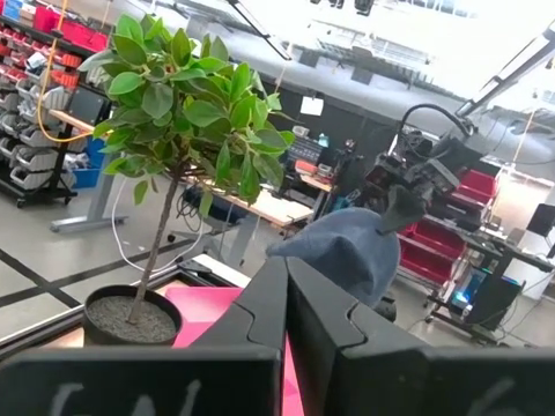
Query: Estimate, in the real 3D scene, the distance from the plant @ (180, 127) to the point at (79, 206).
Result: 11.9 ft
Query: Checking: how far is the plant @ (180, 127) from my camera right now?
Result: 1.1 ft
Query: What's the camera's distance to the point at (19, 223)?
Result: 8.9 ft
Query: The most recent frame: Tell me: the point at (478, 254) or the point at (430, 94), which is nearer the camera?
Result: The point at (478, 254)
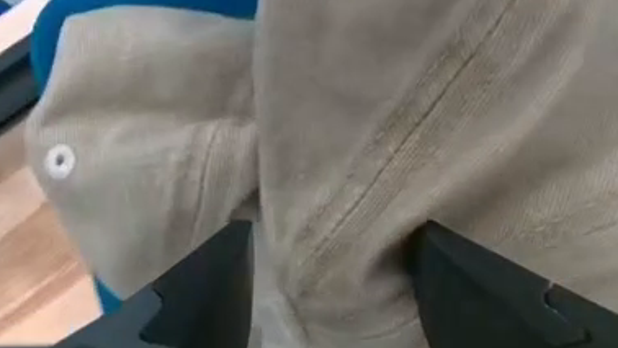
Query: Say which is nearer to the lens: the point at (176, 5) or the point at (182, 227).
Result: The point at (182, 227)
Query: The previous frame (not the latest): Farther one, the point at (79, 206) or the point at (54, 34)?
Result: The point at (79, 206)
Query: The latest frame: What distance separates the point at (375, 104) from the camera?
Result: 0.3 ft
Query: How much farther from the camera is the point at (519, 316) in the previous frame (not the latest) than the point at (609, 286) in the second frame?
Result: 12.7 ft
